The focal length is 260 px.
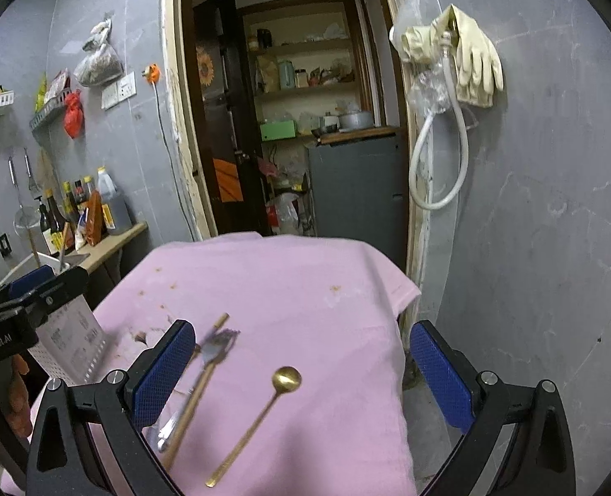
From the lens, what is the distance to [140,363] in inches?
2.69

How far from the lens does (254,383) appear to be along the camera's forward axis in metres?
0.232

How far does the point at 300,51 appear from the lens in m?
1.578

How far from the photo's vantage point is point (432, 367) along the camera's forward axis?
0.084 m

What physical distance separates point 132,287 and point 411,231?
2.659 feet

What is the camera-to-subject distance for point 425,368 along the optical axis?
3.56 inches

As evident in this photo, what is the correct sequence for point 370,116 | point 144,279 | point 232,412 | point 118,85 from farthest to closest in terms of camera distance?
point 370,116, point 118,85, point 144,279, point 232,412

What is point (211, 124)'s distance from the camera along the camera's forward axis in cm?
137.4

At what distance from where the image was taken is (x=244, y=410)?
0.665ft

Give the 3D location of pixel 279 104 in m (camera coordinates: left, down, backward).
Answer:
(0.201, -1.139, -1.788)

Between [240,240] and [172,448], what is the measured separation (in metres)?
0.400

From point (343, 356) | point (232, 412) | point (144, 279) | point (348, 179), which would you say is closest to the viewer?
point (232, 412)

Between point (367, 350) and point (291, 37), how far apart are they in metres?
2.170

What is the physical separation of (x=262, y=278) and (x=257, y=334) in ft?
0.391

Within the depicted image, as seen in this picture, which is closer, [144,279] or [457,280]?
[144,279]

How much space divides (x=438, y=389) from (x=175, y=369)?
102 millimetres

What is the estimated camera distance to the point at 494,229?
1.622ft

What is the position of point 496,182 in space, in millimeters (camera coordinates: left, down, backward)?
(-450, -155, -462)

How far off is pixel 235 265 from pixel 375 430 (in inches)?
13.51

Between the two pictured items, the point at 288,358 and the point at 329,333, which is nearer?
the point at 288,358

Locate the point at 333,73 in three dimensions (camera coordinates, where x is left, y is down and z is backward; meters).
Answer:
(-0.224, -1.338, -1.619)

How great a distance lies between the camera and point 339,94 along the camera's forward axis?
1.728 metres
